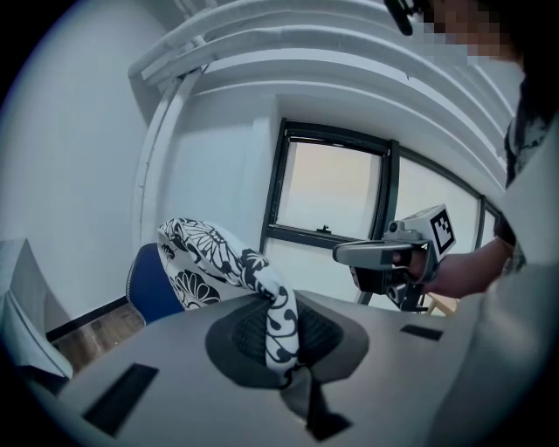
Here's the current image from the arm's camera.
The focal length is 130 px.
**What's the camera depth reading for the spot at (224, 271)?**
Approx. 9.7 cm.

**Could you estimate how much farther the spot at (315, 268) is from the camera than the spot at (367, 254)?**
Approx. 80.4 cm.

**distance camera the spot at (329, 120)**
Approx. 77.4 cm.

